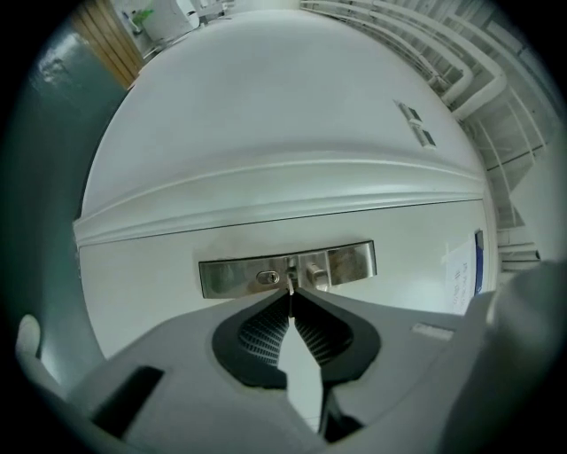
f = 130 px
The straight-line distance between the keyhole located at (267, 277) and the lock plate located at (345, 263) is five inches.
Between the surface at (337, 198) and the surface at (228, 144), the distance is ten inches.
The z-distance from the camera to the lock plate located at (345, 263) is nine inches.
